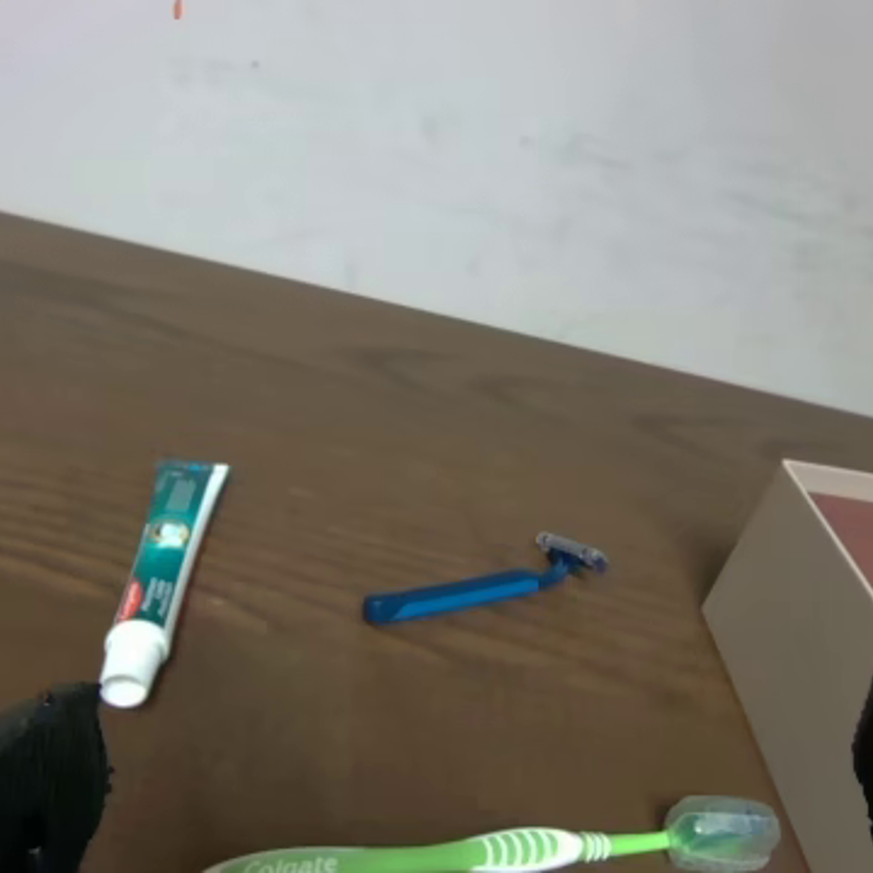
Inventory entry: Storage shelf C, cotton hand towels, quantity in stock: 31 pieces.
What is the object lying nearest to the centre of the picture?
It is a blue razor.
For the toothpaste tube @ (161,578), is its width over 40mm?
no
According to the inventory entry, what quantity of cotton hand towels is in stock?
The quantity in stock is 31 pieces.
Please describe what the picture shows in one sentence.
The picture shows a toothpaste tube, a blue razor, a green and white toothbrush with a clear head cover, and part of a pale box on a brown wooden surface beside a whitish wall.
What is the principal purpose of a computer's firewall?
A firewall monitors network traffic and blocks unauthorised connections.
